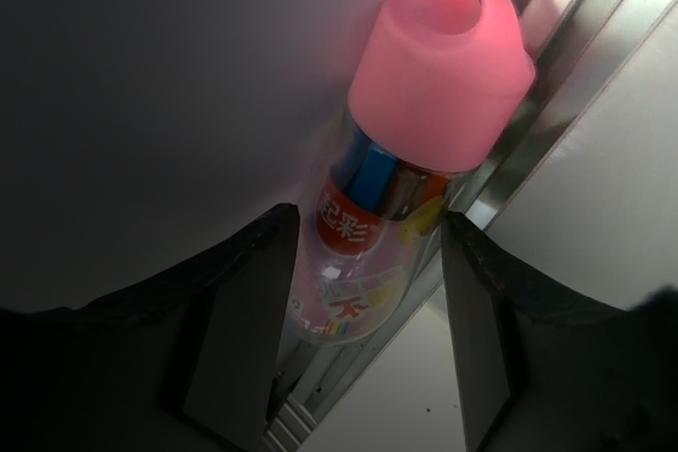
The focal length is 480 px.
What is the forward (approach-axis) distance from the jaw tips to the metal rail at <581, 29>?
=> 14 millimetres
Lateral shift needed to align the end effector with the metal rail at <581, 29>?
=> 52 millimetres right
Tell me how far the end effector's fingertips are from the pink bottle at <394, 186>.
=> 27 millimetres
